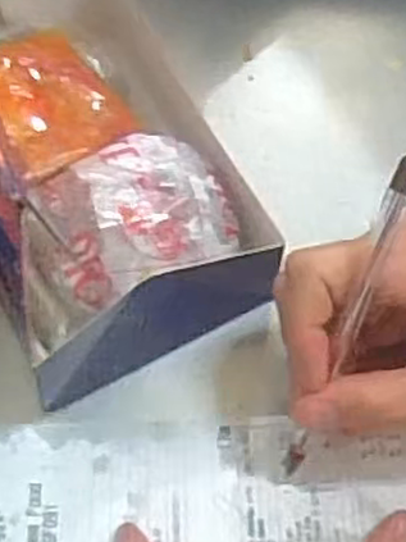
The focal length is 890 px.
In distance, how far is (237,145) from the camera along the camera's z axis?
17.18 inches

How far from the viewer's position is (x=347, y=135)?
44.1 cm

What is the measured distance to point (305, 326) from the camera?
1.072ft

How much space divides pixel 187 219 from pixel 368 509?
0.133 m

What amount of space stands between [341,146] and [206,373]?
13.5 cm

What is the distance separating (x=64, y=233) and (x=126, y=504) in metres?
0.107

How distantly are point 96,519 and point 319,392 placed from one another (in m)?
0.102

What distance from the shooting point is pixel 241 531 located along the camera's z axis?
0.360 meters

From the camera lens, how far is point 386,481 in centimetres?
36.7

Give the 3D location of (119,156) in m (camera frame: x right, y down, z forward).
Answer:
(-0.034, -0.047, 0.366)

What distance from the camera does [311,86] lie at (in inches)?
17.67

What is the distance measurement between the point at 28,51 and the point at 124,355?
0.476ft

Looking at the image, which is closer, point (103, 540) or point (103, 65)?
point (103, 540)

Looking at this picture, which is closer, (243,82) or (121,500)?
(121,500)

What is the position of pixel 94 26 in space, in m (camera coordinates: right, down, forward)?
(-0.053, -0.118, 0.421)

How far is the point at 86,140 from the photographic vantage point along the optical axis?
1.270 ft

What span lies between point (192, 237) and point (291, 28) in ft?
0.535

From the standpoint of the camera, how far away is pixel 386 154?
43.8 cm

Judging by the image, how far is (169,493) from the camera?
365 millimetres

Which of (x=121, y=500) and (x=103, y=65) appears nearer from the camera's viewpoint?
(x=121, y=500)

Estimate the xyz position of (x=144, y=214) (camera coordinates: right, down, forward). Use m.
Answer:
(-0.023, -0.022, 0.352)
